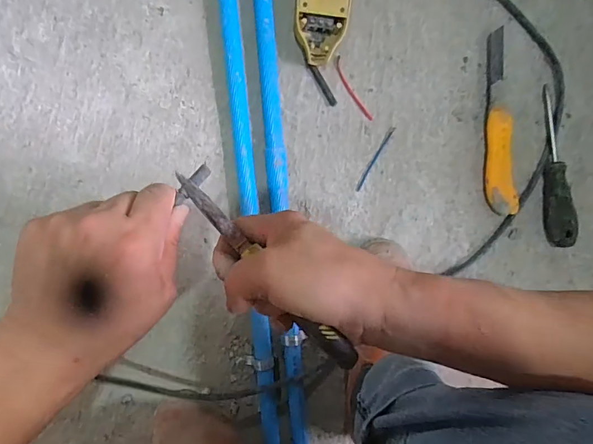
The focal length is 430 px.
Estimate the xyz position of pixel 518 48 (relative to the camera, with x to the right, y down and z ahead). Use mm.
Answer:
(272, -215, 542)

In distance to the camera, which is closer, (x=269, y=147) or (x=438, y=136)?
(x=269, y=147)

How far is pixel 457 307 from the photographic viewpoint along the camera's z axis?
9.33 inches

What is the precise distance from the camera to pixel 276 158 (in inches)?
19.12

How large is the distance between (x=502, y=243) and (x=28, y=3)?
624 mm

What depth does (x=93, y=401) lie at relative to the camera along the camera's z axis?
49.0 cm

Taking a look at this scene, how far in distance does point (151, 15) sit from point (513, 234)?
515 millimetres

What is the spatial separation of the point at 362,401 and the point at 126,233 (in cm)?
28.9

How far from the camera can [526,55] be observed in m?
0.547

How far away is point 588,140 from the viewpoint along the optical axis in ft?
1.879

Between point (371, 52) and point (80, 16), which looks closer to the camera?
point (80, 16)

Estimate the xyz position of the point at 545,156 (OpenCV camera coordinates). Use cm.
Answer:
(31.8, -8.4, 56.6)

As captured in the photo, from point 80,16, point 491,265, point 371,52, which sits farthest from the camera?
point 491,265

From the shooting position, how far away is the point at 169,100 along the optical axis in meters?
0.479

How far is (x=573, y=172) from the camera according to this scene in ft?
1.918

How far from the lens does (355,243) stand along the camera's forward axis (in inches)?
21.05

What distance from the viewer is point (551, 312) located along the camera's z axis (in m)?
0.241

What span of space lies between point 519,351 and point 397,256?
271 millimetres

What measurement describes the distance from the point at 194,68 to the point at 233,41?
2.15 inches

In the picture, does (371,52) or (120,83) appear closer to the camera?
(120,83)

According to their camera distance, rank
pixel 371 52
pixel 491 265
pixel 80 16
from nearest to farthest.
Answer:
pixel 80 16
pixel 371 52
pixel 491 265

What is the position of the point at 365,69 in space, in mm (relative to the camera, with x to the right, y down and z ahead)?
(82, -183, 518)

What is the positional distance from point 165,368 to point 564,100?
0.601 metres
